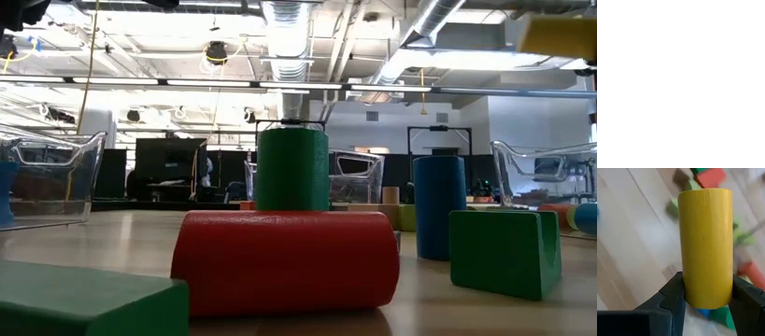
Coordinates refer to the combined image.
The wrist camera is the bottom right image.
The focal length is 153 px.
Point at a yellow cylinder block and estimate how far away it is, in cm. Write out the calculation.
Location: (707, 245)
Opposite edges: (704, 189), (708, 308)
Size in pixels = √((708 - 704)² + (308 - 189)²) = 119 px
True size ≈ 6.2 cm
Distance = focal length · true size / size in pixels = 153 · 6.2 / 119 = 8.0 cm
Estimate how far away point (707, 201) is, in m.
0.074
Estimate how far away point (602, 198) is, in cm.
22.5
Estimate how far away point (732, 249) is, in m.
0.086
